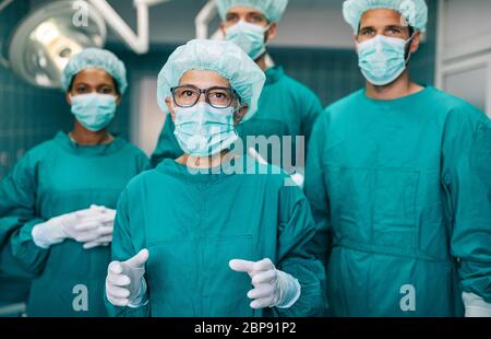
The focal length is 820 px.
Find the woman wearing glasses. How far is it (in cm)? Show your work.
Position in the image: (213, 209)
Opposite edges: (204, 41), (217, 314)
Size in the image = sqrt((217 - 204)^2 + (314 - 41)^2) = 273 px
Physical size ≈ 56.8 cm
Distance from the camera = focal length * physical size / size in the image = 820 * 56.8 / 273 = 170.6 cm
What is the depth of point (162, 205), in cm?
171.2
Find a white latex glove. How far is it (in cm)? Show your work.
Position in the image: (71, 228)
Opposite edges: (33, 237), (107, 217)
Size in the image = sqrt((107 - 33)^2 + (237 - 217)^2) = 77 px
Physical size ≈ 18.6 cm
Distance from the camera = focal length * physical size / size in the image = 820 * 18.6 / 77 = 198.1 cm
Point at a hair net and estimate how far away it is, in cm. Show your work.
Position in the image: (217, 63)
Opposite edges: (165, 65), (265, 77)
Size in the image = sqrt((265 - 165)^2 + (77 - 65)^2) = 101 px
Physical size ≈ 20.8 cm
Distance from the camera = focal length * physical size / size in the image = 820 * 20.8 / 101 = 168.9 cm
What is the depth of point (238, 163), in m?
1.74
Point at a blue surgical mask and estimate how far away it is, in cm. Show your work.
Position in the image: (204, 129)
Opposite edges: (176, 128), (236, 131)
Size in the image = sqrt((236 - 176)^2 + (131 - 128)^2) = 60 px
Physical size ≈ 12.5 cm
Distance from the camera = focal length * physical size / size in the image = 820 * 12.5 / 60 = 170.8 cm
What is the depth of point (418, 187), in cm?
190.5
